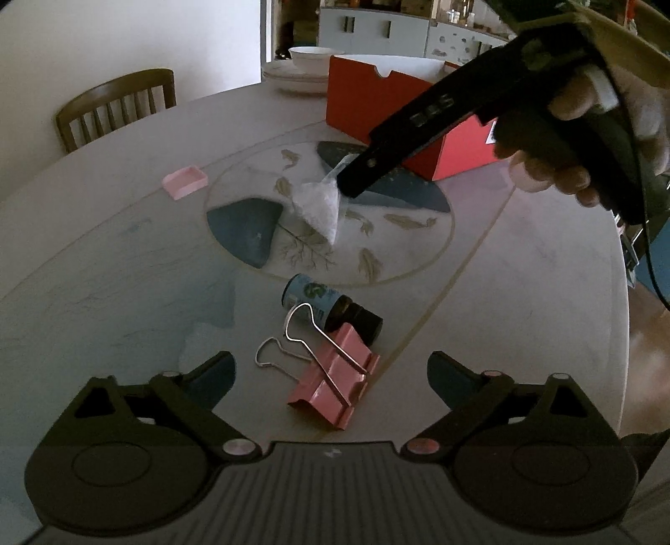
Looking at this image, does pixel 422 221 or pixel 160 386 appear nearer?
pixel 160 386

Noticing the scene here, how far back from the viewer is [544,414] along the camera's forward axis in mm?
63

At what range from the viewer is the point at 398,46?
5.766 feet

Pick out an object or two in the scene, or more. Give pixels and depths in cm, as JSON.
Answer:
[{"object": "pink binder clip", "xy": [335, 390], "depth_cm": 16.9}, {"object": "small bottle", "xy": [323, 304], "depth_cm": 19.3}]

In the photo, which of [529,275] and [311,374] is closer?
[311,374]

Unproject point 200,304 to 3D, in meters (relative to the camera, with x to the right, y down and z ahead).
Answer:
(-0.094, 0.012, 0.210)

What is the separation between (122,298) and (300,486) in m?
0.222

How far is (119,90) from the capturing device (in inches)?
29.56

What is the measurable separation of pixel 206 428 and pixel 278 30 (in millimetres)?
3358

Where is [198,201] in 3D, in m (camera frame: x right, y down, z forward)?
(-0.134, -0.086, 0.289)

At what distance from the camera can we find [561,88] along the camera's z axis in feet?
0.337

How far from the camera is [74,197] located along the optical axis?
11.49 inches

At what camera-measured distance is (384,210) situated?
0.966ft

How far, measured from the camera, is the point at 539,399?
71 millimetres

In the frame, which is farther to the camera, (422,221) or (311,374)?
(422,221)

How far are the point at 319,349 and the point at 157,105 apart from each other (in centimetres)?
117.7

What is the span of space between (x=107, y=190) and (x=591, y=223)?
665 millimetres

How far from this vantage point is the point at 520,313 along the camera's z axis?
0.234 m
